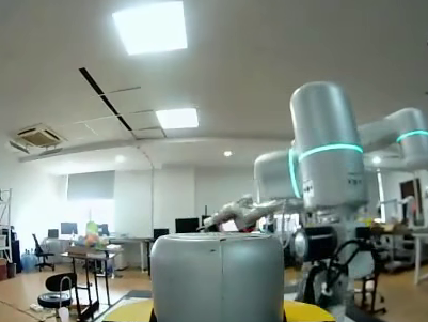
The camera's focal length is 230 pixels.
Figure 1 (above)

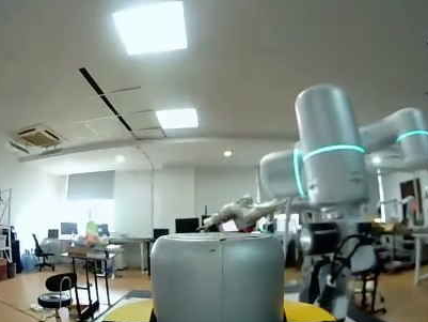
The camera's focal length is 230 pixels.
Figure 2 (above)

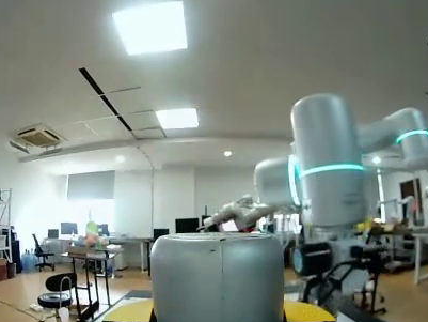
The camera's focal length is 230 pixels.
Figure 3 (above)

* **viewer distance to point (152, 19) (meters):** 1.56
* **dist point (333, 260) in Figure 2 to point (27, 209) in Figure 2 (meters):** 5.72
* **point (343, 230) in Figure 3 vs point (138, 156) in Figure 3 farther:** point (138, 156) in Figure 3
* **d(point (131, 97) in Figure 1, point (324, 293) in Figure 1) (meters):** 3.02
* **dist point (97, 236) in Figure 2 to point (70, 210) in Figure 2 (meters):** 3.51
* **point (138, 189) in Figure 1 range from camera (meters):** 4.86
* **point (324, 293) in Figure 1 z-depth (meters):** 0.21
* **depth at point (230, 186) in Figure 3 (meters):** 4.92
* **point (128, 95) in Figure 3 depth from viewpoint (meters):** 2.72
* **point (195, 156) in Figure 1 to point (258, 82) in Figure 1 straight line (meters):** 2.64
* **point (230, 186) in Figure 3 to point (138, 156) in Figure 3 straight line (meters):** 2.09
